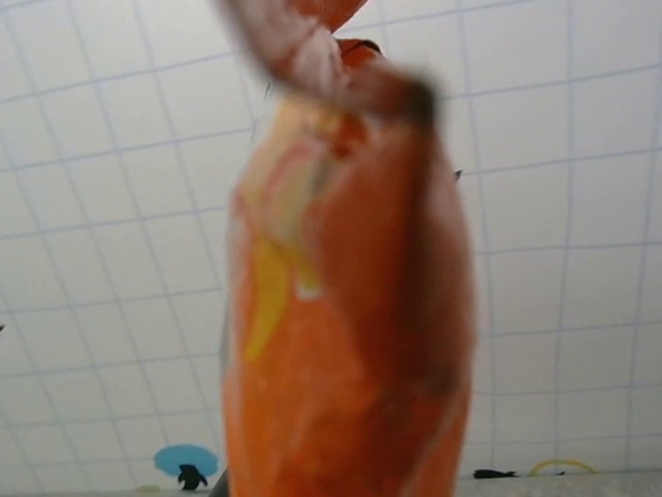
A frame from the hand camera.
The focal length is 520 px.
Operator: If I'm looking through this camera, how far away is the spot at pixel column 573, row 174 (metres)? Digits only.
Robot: 0.490
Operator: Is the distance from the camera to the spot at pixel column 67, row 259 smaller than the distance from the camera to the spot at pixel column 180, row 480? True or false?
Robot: True
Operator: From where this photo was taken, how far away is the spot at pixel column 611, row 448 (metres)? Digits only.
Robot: 0.613
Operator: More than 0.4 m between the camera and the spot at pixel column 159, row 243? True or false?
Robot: True
